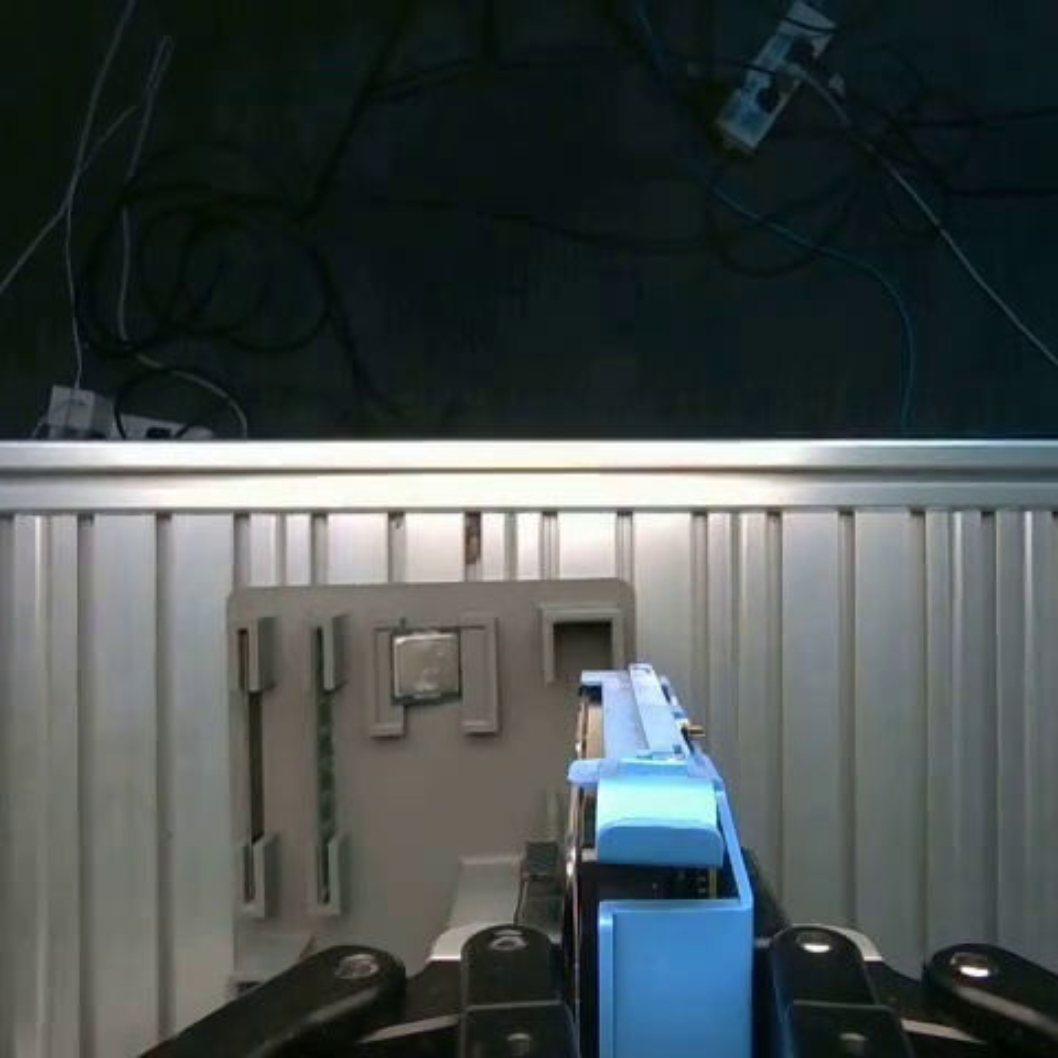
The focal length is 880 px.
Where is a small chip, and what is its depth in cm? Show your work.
Position in the image: (426, 664)
Opposite edges: (425, 631), (425, 702)
Apparent size = 702 − 631 = 71 px
Physical size ≈ 3.6 cm
Distance = focal length × physical size ÷ apparent size = 880 × 3.6 ÷ 71 = 44.6 cm
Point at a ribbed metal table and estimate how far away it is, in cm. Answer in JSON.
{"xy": [997, 730], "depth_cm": 47.2}
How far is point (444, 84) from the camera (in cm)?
125.0
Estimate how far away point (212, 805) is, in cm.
44.8
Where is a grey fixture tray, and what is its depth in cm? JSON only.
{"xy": [426, 796], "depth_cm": 44.5}
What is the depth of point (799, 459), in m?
0.47
